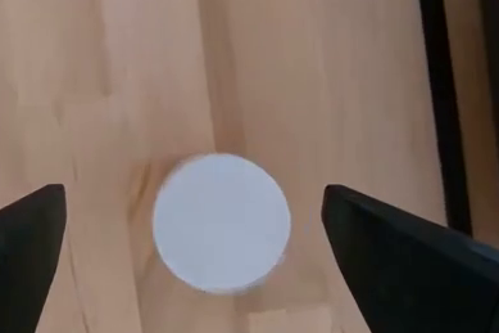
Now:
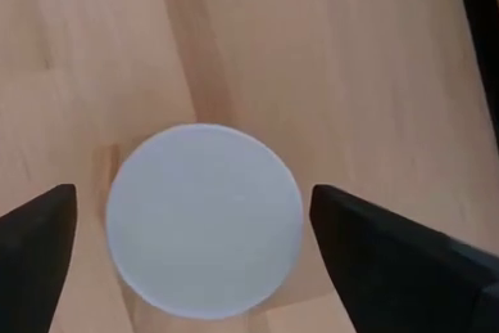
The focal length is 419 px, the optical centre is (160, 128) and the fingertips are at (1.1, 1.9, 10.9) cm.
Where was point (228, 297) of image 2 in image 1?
[232, 277]
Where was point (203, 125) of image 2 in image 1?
[225, 155]
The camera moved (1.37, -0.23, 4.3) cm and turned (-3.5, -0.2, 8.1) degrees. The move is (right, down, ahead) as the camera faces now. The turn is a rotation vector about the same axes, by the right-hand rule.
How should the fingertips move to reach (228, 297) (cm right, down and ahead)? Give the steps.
Match in image 1: (232, 277)
Lens distortion: small
Without the rotation = (232, 277) rotated by (3.5, 0.2, -8.1) degrees = (250, 237)
Shift in y = 237 - 297 = -60 px
Pixels from centre = 237 - 128 = 109 px
Depth = (focal length × move down - pixels from centre × move ahead) / shift = (419 × (-0.23) - 109 × 4.3) / (-60) = (-96.37 - 468.7) / (-60) = -565.07 / (-60) = 9.4 cm
Right of the camera = (x - centre x) × depth / focal length = (228 - 160) × 9.4 / 419 = 1.5 cm
Down from the camera = (y - centre y) × depth / focal length = (297 - 128) × 9.4 / 419 = 3.8 cm
Offset = (right, down, depth) - fingertips = (1.5, 3.8, 9.4) - (1.1, 1.9, 10.9) = (0.4, 1.9, -1.5) cm
Is that point where the fingertips would close? maybe
